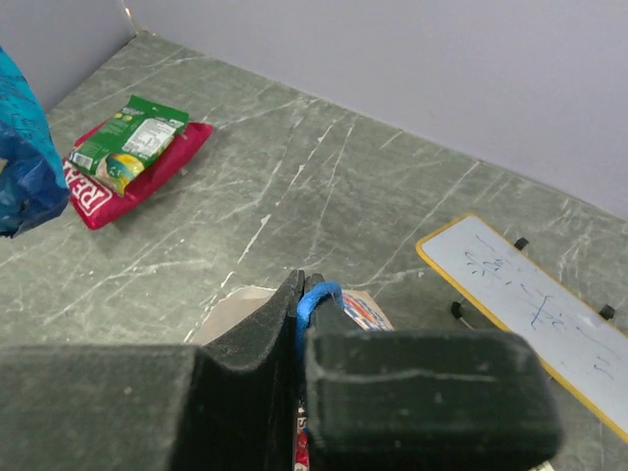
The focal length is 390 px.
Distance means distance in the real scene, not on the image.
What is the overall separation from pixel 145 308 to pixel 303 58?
1.684 ft

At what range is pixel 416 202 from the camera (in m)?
0.65

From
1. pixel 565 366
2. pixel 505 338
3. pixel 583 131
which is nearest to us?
pixel 505 338

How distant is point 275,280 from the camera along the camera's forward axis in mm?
588

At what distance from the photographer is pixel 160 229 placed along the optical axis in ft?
2.06

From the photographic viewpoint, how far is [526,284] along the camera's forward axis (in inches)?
20.34

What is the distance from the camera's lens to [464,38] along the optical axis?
1.783 ft

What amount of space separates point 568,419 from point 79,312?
69.8cm

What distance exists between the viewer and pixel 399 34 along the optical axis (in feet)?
1.93

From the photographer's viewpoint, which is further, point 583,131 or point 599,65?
point 583,131

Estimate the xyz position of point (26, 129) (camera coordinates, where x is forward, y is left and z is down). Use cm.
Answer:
(19.4, 15.0, -5.3)

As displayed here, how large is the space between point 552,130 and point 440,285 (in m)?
0.30

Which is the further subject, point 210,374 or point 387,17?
point 387,17

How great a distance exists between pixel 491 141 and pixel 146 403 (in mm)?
721

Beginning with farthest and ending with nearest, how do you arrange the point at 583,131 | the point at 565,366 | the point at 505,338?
the point at 583,131, the point at 565,366, the point at 505,338

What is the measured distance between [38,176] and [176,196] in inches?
18.85

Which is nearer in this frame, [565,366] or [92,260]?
[565,366]

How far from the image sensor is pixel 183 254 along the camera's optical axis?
1.994ft

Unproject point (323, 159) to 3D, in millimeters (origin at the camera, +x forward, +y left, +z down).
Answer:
(694, -4, -132)

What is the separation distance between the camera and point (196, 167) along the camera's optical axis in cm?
68.5

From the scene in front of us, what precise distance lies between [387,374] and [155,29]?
1004 mm

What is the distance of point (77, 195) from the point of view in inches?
23.41

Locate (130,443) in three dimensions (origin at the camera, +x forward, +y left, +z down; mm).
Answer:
(33, 17, 18)
